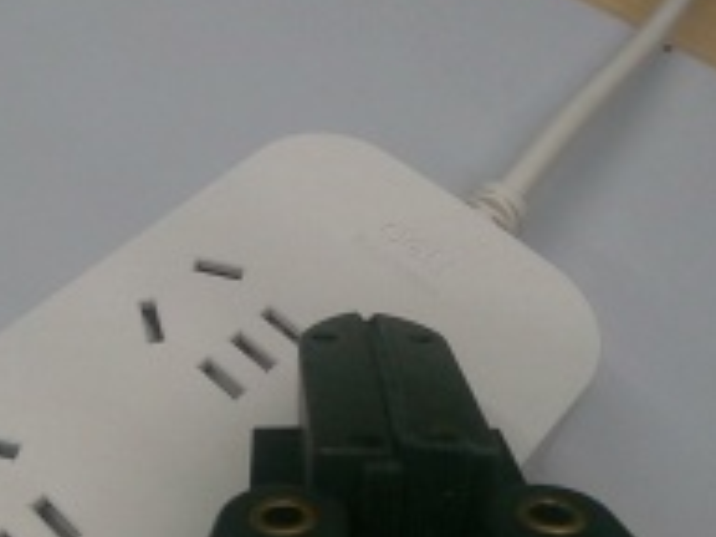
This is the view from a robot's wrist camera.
[request] Is the point at (13, 281) less than 20 cm from the camera? (Y/N)
[reply] Y
[request] Based on this photo, what's the distance between the point at (203, 333) and the point at (68, 423) (centimetres)?
[reply] 2.2 cm
[request] Which is nearer in depth, the point at (665, 371) or the point at (210, 419)?
[reply] The point at (210, 419)
[request] What's the depth to the point at (203, 333) (centimetres)?
[reply] 11.4 cm
[request] Depth reading at the point at (236, 378) (centimetres)?
[reply] 11.0 cm
[request] Taking depth into account, what's the distance between the point at (236, 378) and the point at (13, 281) (centimetres)?
[reply] 6.7 cm
